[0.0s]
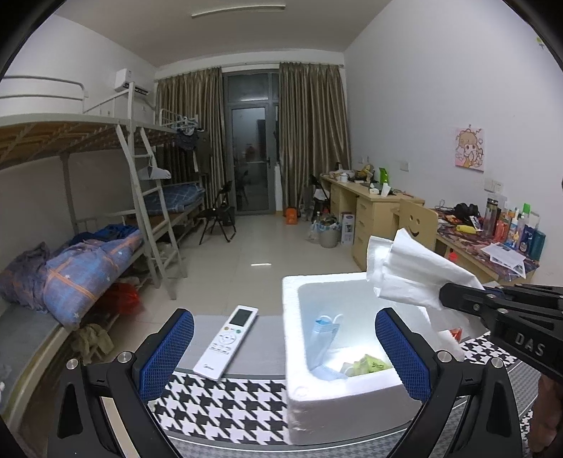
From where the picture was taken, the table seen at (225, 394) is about 0.26 metres away.
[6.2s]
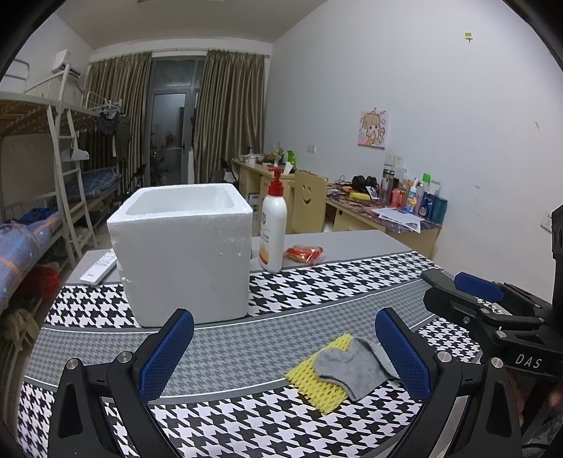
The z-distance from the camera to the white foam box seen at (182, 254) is 0.23 metres.
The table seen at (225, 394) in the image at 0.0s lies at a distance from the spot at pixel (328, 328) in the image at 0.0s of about 0.19 metres.
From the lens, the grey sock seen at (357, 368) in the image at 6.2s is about 0.21 metres away.
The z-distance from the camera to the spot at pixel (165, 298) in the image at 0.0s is 1.64 metres.
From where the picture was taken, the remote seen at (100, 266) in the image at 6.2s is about 0.33 metres away.
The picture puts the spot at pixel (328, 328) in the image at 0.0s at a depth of 0.27 metres.
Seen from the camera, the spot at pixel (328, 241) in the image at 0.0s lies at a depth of 2.52 metres.
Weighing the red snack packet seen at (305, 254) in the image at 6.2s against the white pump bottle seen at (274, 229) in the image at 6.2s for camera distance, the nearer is the white pump bottle.
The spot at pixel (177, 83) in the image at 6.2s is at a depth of 2.90 metres.
